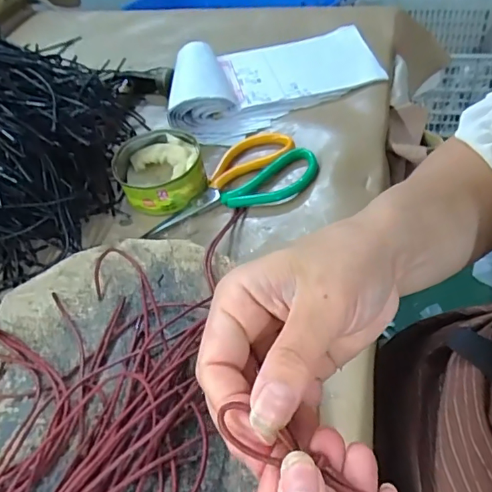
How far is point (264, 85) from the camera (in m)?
0.549
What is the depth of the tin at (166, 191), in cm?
47.5
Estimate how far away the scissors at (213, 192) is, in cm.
48.2
